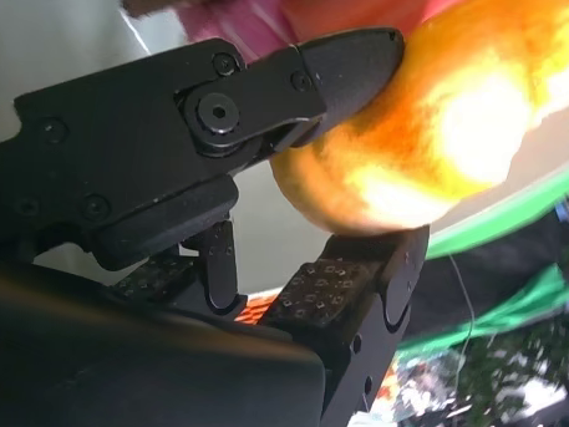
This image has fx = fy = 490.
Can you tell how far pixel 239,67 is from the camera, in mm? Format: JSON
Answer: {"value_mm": 86}
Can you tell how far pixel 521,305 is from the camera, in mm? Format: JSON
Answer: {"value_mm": 965}
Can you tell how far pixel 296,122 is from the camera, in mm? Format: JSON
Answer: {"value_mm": 89}
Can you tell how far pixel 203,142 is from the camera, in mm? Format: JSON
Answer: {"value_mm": 80}
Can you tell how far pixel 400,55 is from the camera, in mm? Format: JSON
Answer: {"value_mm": 106}
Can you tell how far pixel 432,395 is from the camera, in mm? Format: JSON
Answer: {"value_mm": 942}
